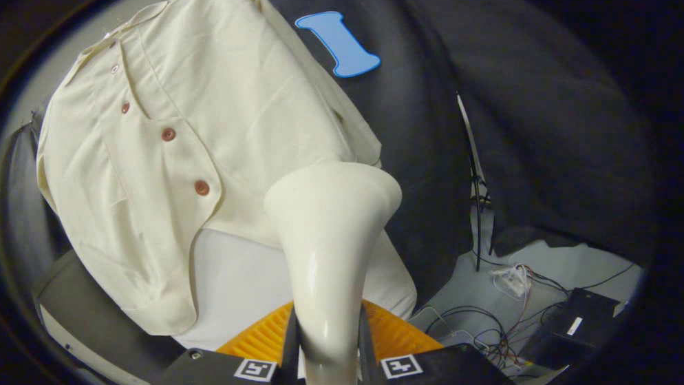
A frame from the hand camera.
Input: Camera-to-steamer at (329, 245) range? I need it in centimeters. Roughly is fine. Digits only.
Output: 12
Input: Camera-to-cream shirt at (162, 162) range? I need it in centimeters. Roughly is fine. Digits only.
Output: 16
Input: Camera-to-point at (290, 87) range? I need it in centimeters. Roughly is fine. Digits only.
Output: 19
